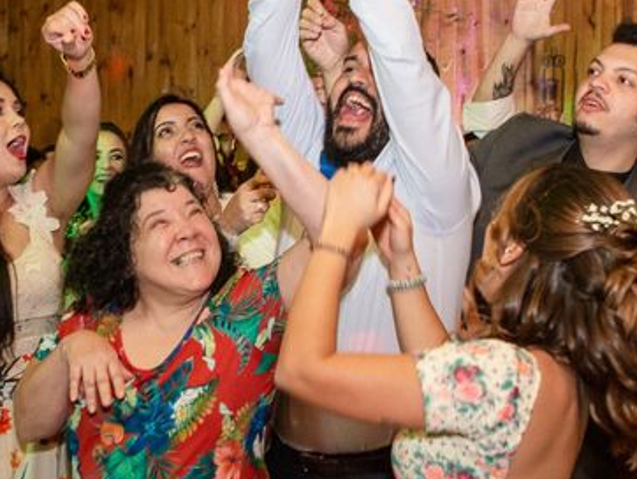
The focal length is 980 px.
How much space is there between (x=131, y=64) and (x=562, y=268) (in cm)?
669

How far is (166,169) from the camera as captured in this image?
2.05 meters

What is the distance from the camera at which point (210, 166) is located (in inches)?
131

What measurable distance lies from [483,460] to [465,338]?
1.04ft

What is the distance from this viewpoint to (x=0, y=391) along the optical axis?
2362 millimetres

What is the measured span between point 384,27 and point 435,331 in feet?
1.88

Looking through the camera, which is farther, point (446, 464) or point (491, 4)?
point (491, 4)

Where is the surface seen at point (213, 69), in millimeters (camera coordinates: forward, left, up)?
(7435, 798, 1297)

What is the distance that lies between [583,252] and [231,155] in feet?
11.1

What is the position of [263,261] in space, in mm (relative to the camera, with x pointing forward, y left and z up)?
(3007, 170, -67)

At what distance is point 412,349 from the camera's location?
69.5 inches

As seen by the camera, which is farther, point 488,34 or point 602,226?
point 488,34

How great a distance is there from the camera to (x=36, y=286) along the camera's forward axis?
2.50 m

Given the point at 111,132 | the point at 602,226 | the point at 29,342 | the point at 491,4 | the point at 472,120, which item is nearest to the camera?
the point at 602,226

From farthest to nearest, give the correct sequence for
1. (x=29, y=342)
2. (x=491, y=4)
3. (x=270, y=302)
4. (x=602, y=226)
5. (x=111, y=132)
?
(x=491, y=4) → (x=111, y=132) → (x=29, y=342) → (x=270, y=302) → (x=602, y=226)

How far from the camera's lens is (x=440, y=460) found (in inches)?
63.8

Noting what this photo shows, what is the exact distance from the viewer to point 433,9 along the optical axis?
644 centimetres

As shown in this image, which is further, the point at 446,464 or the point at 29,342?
the point at 29,342

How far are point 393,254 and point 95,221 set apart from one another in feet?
2.27

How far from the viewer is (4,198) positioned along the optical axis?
8.71ft

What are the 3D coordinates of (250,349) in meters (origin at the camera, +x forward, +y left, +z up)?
(1.88, 0.13, -0.21)

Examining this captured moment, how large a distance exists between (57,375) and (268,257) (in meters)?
1.19

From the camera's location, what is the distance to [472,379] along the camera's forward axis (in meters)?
1.52
